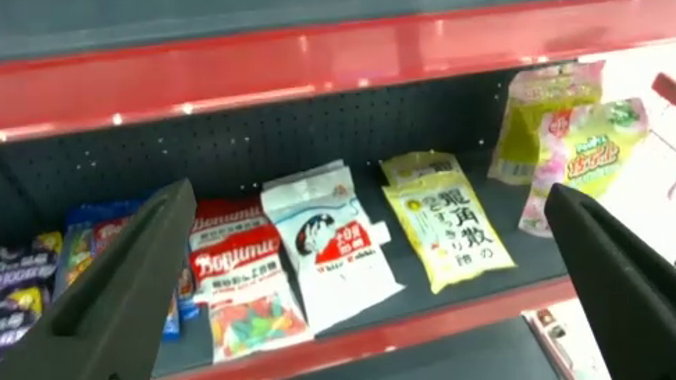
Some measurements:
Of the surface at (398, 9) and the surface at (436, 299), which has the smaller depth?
surface at (398, 9)
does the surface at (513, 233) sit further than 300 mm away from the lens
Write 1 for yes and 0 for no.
1
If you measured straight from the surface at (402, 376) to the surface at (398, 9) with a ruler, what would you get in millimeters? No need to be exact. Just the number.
819
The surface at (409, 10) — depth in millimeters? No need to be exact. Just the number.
287
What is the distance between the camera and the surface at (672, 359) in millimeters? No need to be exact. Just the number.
78
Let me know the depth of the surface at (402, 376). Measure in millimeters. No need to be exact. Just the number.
928
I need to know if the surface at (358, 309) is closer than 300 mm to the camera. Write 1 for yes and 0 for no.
0
